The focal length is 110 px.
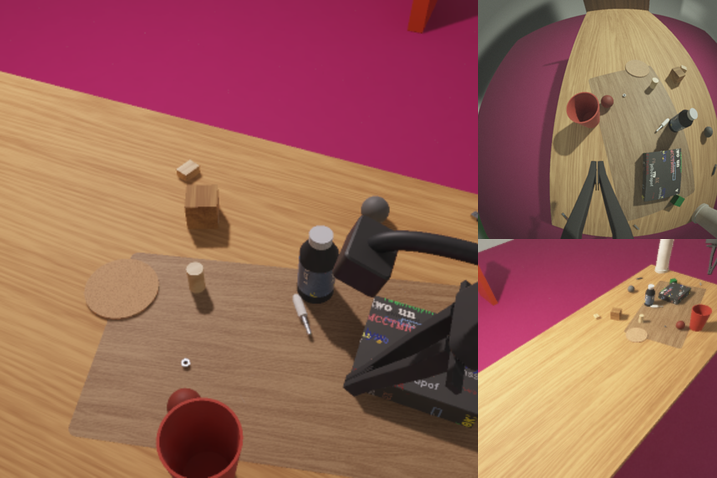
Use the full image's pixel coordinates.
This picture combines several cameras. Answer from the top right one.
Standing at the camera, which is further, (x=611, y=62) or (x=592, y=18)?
(x=592, y=18)

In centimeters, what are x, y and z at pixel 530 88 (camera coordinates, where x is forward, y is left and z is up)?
(162.4, 122.9, 56.0)

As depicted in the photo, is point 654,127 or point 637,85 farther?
point 637,85

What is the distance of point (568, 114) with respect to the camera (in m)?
0.258

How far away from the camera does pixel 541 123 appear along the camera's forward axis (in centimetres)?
134.6

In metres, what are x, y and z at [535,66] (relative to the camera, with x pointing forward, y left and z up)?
(1.833, 1.330, 1.145)

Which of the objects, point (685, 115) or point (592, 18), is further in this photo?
point (592, 18)

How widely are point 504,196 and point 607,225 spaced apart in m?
2.205

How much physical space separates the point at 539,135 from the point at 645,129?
137.8cm

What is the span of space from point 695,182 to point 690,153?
119mm

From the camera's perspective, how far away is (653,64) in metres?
0.393

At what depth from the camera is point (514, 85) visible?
178.7 cm

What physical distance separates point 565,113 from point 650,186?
14.43 inches

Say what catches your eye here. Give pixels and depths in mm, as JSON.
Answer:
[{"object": "coaster", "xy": [637, 68], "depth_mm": 392}, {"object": "bottle", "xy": [682, 120], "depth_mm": 226}, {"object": "cylinder", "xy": [654, 83], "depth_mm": 327}, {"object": "ball", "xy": [607, 101], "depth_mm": 324}, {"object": "cup", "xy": [584, 109], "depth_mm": 341}, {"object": "plug", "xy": [663, 124], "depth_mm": 300}]

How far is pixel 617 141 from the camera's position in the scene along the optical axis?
1.055 feet

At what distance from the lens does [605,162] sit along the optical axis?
0.307 m

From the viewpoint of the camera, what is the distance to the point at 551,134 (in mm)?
1268

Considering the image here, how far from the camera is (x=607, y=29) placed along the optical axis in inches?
21.45
